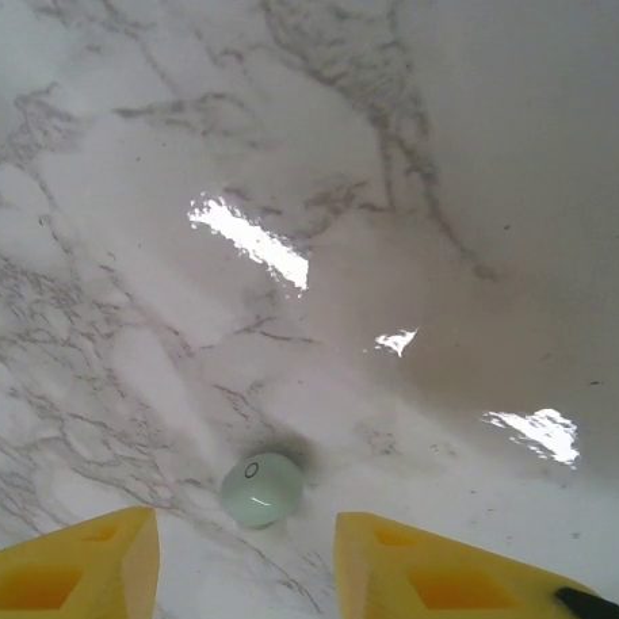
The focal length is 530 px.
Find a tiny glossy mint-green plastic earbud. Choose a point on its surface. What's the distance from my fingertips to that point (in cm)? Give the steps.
Where the fingertips would meet: pixel (251, 526), depth ≈ 9.4 cm
Tiny glossy mint-green plastic earbud: pixel (263, 488), depth ≈ 12.1 cm
Forward = object depth − fingertip depth = 12.1 − 9.4 = 2.7 cm
Right of the fingertips ≈ 0.3 cm
Down from the fingertips ≈ 0.2 cm
Total distance = √(forward² + right² + down²) = √(2.7² + 0.3² + 0.2²) = 2.7 cm
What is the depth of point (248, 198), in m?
0.104
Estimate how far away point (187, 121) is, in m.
0.103
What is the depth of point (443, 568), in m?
0.069
